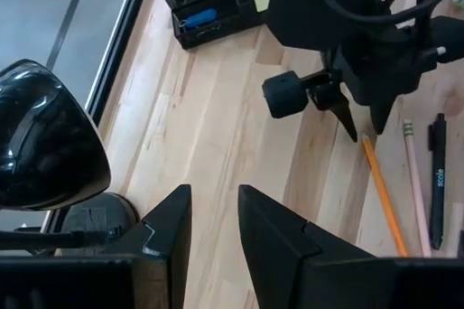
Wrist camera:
the pencil near (385, 199) distance along gripper axis (m) = 0.185
TCP lateral offset to the pencil near (385, 199) (m) = right: 0.200
